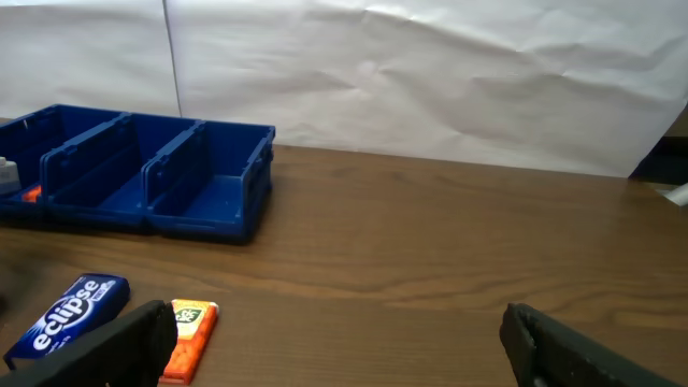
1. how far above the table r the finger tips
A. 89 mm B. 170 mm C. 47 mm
B.
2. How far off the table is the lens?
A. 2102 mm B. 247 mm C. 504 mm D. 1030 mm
B.
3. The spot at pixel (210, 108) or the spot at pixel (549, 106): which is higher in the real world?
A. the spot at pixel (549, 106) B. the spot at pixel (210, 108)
A.
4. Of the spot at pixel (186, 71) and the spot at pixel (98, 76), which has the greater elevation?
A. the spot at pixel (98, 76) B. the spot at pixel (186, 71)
B.
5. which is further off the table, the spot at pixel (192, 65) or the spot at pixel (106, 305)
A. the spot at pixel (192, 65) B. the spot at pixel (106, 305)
A.
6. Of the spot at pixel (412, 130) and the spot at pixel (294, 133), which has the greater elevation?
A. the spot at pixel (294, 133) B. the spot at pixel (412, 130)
B.
